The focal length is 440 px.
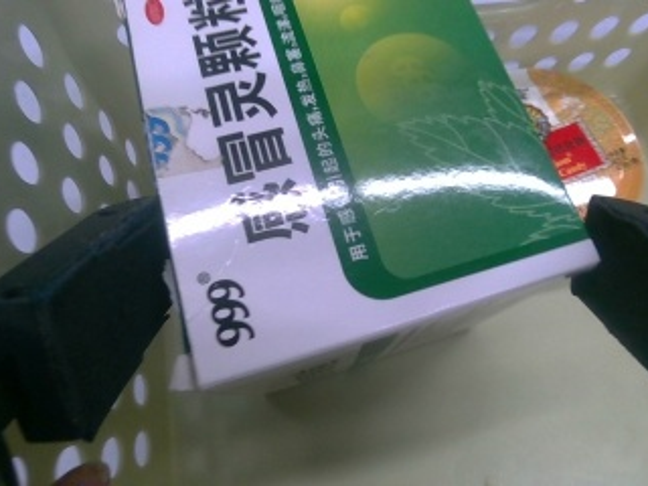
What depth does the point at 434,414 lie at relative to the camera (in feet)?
0.46

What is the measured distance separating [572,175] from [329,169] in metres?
0.10

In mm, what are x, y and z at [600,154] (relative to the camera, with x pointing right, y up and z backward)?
(94, 30, -143)

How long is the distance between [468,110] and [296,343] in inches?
2.20

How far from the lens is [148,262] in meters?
0.08

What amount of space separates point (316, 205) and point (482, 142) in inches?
1.37

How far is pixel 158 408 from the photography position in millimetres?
133

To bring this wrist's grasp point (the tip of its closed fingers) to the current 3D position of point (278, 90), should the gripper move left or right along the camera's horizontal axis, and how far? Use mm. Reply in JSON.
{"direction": "left", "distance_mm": 21}

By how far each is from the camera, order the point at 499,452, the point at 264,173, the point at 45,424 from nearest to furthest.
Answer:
the point at 45,424 < the point at 264,173 < the point at 499,452

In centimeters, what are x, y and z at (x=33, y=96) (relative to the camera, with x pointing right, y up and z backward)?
(-6.3, 3.2, -10.0)

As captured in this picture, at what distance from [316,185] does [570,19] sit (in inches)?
4.73

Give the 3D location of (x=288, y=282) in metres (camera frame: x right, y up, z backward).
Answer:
(-0.006, -0.007, -0.076)

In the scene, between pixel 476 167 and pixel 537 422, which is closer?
pixel 476 167

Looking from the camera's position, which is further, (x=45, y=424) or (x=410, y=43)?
(x=410, y=43)

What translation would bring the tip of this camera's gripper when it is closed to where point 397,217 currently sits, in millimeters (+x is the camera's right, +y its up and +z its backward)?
(2, 0, 28)

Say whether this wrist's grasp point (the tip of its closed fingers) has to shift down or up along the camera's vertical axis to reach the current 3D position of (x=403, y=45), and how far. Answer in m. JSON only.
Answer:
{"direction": "up", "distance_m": 0.037}

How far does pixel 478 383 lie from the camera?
143 mm

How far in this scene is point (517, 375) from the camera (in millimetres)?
144

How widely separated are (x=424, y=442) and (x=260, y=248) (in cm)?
9.7

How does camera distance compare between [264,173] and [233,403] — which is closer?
[264,173]

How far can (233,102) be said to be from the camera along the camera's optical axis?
8.6cm

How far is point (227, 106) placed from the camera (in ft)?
0.28

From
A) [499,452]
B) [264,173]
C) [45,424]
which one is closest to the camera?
[45,424]

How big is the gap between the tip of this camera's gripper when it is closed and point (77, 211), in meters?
0.07

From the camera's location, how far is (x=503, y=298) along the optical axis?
0.08 metres

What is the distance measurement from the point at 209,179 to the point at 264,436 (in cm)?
9.3

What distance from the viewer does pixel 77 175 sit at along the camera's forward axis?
4.46 inches
